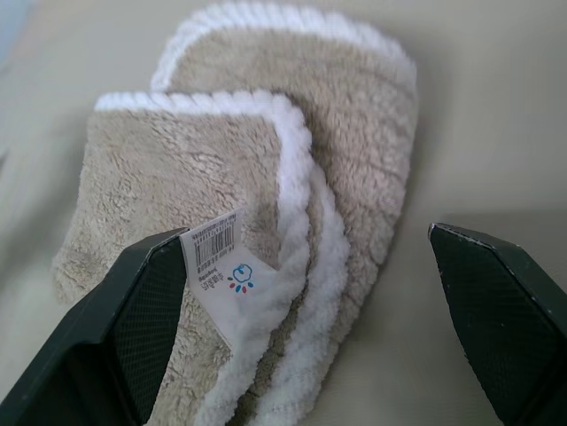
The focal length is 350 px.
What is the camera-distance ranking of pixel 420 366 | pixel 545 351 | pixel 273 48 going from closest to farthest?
pixel 545 351
pixel 420 366
pixel 273 48

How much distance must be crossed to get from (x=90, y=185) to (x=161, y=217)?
0.045 m

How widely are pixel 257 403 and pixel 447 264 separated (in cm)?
6.2

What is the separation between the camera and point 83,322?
5.8cm

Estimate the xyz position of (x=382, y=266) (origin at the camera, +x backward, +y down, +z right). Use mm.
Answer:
(-99, 15, 29)

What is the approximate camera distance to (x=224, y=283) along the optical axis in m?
0.098

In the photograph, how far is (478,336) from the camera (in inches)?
2.93

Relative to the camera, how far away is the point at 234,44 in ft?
0.426

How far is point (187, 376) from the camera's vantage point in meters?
0.109

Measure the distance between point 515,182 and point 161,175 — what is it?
0.114 metres

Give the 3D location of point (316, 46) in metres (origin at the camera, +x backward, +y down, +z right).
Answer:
(-0.104, -0.050, 0.011)

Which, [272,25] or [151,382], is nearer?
[151,382]

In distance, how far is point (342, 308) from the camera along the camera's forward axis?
9.1 centimetres

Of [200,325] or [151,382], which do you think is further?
[200,325]

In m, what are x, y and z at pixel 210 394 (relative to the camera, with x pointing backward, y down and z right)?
(-0.098, 0.051, -0.019)

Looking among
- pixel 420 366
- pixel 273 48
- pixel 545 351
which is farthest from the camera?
pixel 273 48

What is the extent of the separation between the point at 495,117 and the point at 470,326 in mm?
56

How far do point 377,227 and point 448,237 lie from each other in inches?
0.80

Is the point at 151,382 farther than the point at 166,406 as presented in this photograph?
No

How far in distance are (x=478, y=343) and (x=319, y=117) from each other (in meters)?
0.069

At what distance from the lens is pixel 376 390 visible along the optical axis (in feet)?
0.288

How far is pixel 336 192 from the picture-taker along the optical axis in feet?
0.316

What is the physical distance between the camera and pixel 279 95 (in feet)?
0.345
